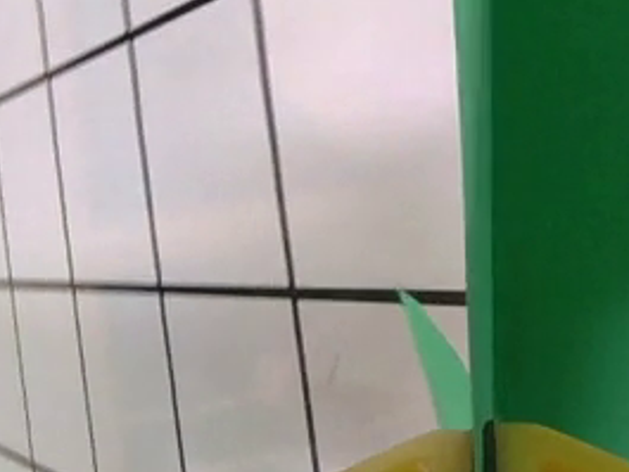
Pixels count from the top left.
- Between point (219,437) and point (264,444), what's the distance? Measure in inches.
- About 1.3 inches.
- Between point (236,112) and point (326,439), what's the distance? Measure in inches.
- About 4.3 inches.
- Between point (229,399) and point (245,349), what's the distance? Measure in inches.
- About 1.0 inches.
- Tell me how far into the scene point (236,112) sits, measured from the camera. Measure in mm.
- About 316 millimetres.
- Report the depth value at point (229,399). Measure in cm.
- About 34.8 centimetres.
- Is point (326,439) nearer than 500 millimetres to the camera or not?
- Yes.
